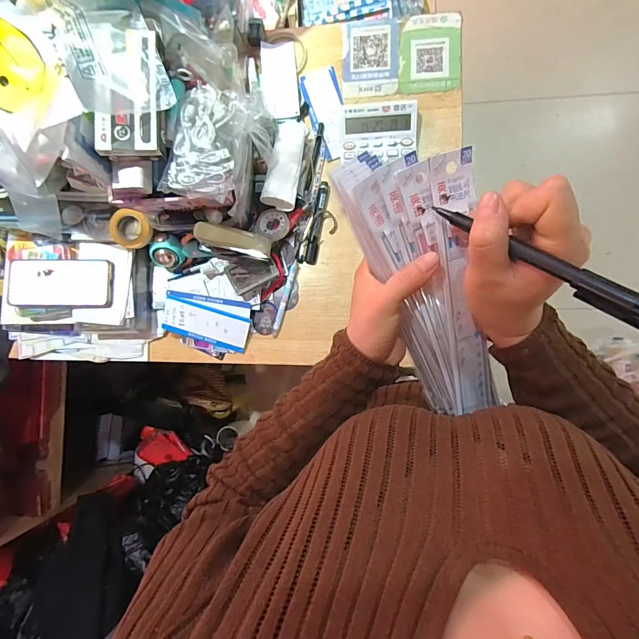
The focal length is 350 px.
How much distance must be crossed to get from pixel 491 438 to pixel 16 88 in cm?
62.4

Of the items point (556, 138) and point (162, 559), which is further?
point (556, 138)

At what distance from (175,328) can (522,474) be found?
1.813ft

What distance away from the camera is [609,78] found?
4.375 feet

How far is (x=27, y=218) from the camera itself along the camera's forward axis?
1.780 feet

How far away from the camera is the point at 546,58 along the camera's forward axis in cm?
139.2

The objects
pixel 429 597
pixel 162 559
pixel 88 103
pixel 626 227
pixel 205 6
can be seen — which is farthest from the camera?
pixel 626 227

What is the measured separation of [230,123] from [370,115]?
0.24 m

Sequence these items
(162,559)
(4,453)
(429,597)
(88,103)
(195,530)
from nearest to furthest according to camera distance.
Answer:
(429,597), (162,559), (195,530), (88,103), (4,453)

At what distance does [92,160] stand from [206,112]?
14.7 centimetres

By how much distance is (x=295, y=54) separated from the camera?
61.5 centimetres

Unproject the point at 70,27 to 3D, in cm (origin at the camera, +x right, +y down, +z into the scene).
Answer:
(-28.1, -32.9, 40.0)

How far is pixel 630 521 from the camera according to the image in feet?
0.58

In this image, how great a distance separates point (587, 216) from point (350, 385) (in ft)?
4.80

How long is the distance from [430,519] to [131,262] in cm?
56.6

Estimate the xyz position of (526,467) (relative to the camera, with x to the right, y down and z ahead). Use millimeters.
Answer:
(122, 87, 209)

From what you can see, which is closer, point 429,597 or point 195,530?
point 429,597

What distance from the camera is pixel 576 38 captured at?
1369 millimetres

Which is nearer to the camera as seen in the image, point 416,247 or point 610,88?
point 416,247

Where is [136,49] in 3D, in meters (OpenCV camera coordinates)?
(-0.213, -0.313, 0.412)

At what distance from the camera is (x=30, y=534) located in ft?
2.74

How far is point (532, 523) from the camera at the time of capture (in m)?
0.18

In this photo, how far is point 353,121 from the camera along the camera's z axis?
57.0cm
